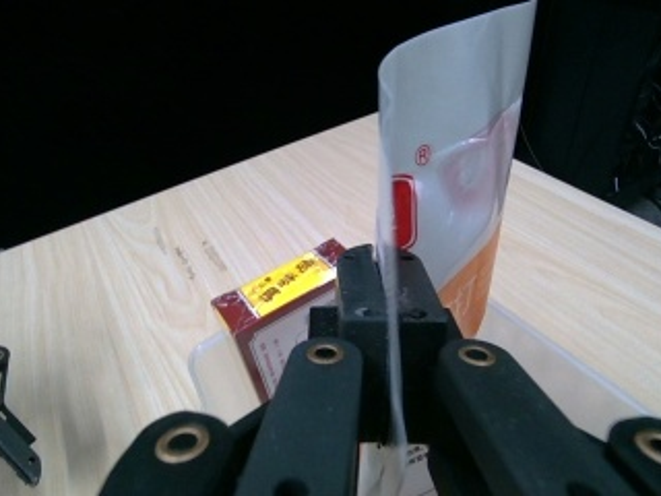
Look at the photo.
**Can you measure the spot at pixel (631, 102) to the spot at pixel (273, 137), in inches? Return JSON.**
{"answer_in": 38.1}

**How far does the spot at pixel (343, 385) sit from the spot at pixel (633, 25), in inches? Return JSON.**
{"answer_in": 53.9}

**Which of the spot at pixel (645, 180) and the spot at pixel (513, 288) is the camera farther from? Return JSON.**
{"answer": "spot at pixel (645, 180)"}

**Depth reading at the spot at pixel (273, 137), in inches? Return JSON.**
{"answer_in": 33.4}

